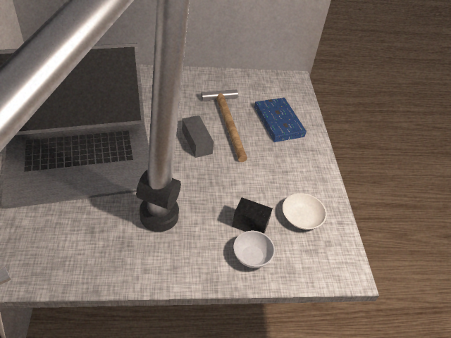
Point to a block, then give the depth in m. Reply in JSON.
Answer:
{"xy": [197, 136], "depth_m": 1.199}

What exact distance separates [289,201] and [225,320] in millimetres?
644

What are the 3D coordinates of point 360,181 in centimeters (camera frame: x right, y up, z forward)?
(61.7, -5.6, 205.9)

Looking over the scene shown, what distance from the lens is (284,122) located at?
1301 millimetres

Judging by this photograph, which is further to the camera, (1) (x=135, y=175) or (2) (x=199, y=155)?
(2) (x=199, y=155)

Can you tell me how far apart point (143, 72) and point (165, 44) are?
28.06 inches

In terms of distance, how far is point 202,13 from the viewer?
1350 mm

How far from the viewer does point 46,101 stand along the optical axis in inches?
46.09

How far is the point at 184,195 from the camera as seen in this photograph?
3.662 ft

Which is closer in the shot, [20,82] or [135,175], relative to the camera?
[20,82]

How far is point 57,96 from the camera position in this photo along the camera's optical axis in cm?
117.3

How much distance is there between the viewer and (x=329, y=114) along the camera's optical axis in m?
2.366

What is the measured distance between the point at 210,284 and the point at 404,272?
108.5 centimetres

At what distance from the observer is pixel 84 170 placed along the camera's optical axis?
112.4 centimetres

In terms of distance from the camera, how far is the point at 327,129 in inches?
89.91

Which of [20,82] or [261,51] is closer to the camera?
[20,82]

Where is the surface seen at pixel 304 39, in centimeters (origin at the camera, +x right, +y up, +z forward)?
(25.1, 41.4, 144.1)

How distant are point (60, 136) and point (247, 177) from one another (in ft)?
1.671
